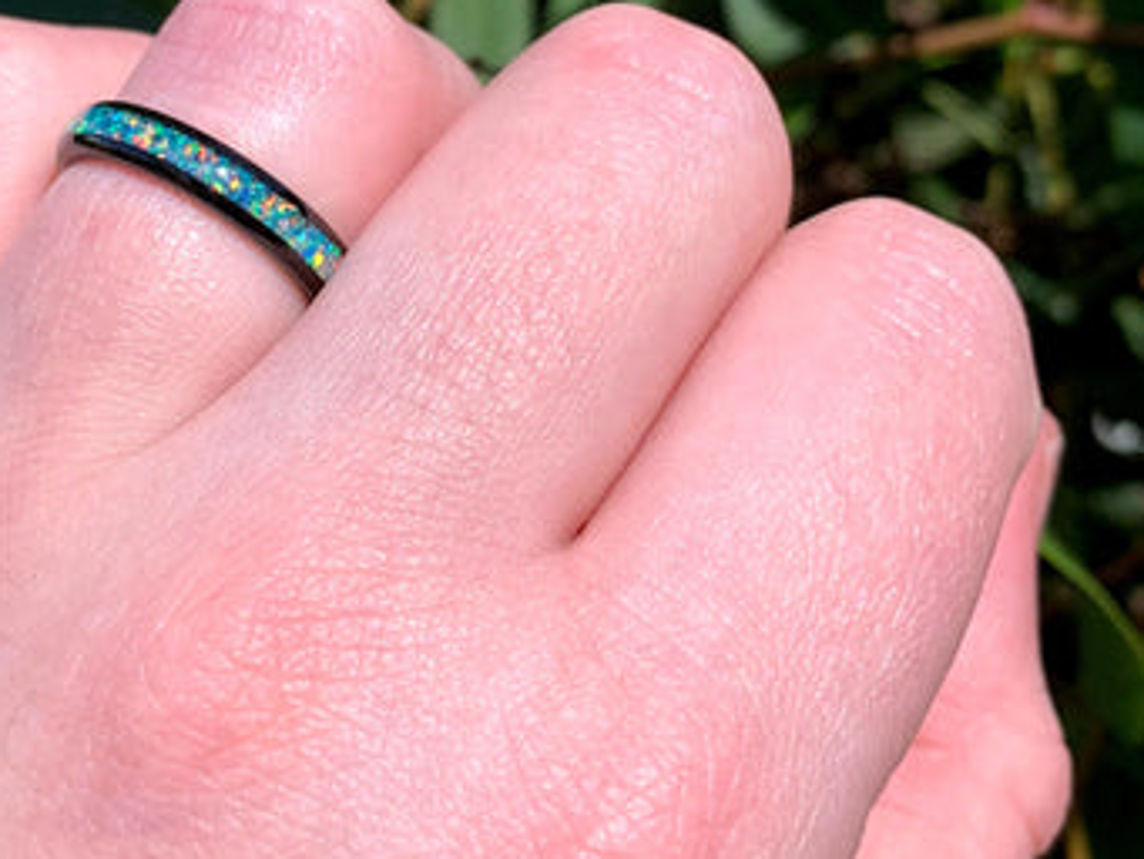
> How long does the ring measure from end to end in cm? Tell me briefly.
close to 2.0 cm
> Estimate the distance between the camera and the ring. Give it in cm. Tell me briefly.
It's 18.0 cm away.
> How much is the width of the ring in cm? Tell me briefly.
Something like 0.4 cm.
